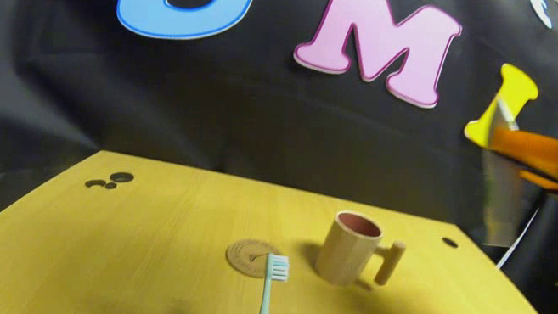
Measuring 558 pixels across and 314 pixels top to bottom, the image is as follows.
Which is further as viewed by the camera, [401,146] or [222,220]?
[401,146]

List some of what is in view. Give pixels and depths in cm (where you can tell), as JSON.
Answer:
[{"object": "pale toothbrush", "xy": [267, 295]}, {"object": "wooden desktop", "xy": [83, 270], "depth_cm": 24.3}, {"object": "round coaster", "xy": [247, 255], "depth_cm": 37.0}, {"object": "beige cup", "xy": [349, 247], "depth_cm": 33.9}]

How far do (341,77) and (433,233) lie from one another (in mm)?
530

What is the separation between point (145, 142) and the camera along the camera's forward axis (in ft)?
1.957

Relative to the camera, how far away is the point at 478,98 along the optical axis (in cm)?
55.7

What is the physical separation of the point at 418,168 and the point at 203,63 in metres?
0.584

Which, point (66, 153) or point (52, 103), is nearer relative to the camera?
point (52, 103)

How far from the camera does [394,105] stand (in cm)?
57.3

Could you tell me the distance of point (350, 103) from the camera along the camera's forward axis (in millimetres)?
569

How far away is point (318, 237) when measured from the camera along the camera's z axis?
1.586 ft

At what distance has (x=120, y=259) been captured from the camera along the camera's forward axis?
0.942ft

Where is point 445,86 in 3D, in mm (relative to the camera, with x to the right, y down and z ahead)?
(392, -214, 547)

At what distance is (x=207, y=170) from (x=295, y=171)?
215mm

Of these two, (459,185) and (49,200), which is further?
(459,185)

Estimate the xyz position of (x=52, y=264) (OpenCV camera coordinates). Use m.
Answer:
(-0.289, 0.135, 0.228)

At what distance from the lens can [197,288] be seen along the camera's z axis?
0.280 meters

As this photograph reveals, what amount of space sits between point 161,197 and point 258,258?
236 mm

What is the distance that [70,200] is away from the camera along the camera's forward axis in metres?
0.378
